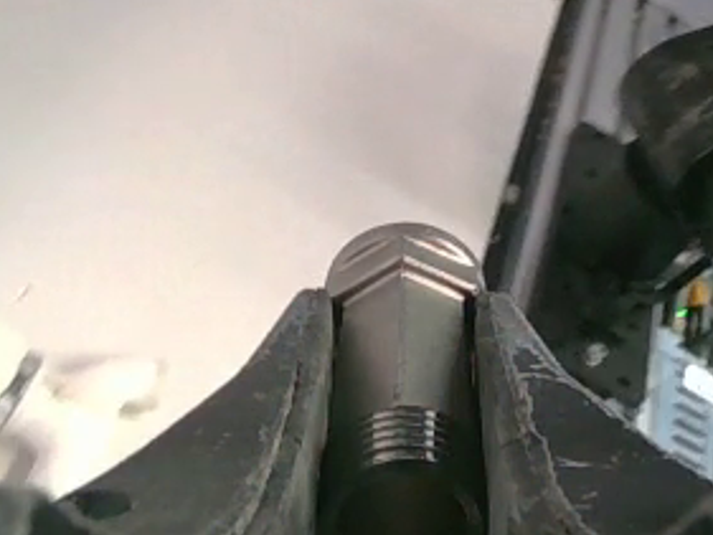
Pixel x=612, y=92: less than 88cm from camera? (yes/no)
yes
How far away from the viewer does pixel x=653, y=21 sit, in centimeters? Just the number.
75.7
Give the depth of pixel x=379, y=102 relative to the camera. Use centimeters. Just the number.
56.0
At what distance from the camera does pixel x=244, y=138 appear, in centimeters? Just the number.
50.0
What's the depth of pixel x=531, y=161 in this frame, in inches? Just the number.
23.1
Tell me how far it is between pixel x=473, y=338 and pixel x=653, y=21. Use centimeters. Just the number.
68.7
